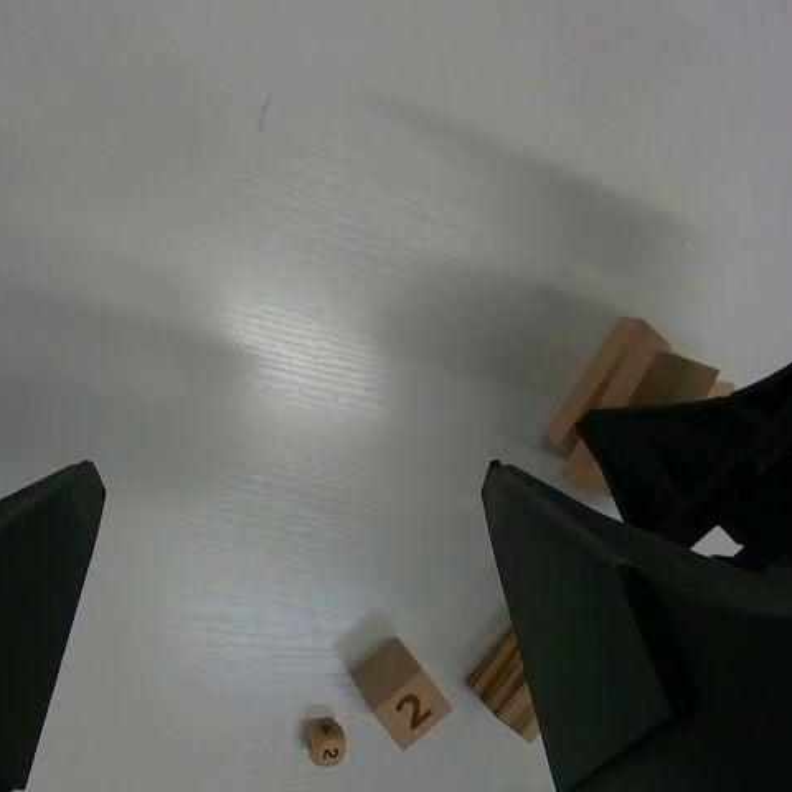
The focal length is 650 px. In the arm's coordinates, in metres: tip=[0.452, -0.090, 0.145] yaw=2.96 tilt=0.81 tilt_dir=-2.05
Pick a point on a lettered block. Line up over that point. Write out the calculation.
Lettered block: at (408, 705)
Where the gripper would land: (205, 410)
Offset right in the image ≈ 0.085 m
Offset up in the image ≈ -0.138 m
Image right, in the arm's axes = (cos(yaw), sin(yaw)) = (cos(2.96), sin(2.96)) = (-0.984, 0.181)
Image up, in the arm's axes = (-sin(yaw), cos(yaw)) = (-0.181, -0.984)
Move = offset right × image right + offset up × image up = 0.085 × (-0.984, 0.181) + (-0.138) × (-0.181, -0.984) = (-0.059, 0.151) m
Goal = tip + move = (0.452, -0.090) + (-0.059, 0.151) = (0.393, 0.061) m
Distance to move = √((-0.059)² + 0.151²) = 0.162 m
Lined up already (within 0.02 m)? 0.162 ≥ 0.02, so no
